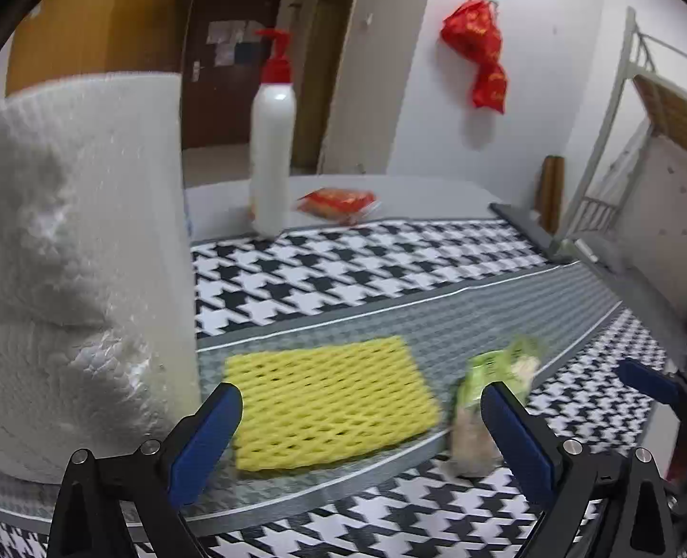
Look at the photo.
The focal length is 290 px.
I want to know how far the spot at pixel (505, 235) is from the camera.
38.7 centimeters
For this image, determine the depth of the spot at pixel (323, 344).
19.2 centimeters
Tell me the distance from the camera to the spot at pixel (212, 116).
289.2 centimeters
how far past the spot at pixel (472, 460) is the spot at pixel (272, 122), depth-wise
9.8 centimeters
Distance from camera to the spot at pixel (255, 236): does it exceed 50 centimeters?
No
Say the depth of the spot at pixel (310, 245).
28.1 centimeters
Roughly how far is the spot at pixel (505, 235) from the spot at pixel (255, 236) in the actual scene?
34.6 centimeters
